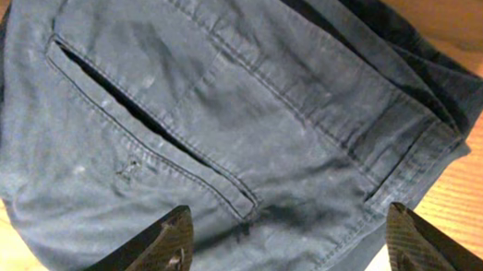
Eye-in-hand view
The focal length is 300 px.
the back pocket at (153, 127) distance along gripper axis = 10.8 centimetres
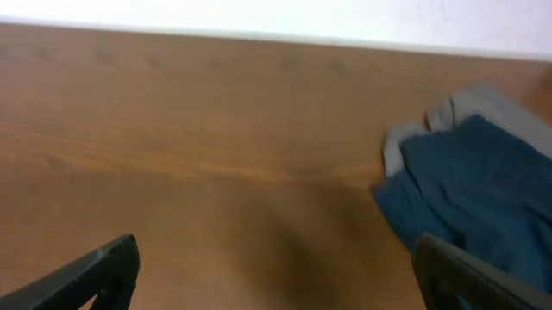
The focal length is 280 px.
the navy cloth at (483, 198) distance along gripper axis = 19.0 centimetres
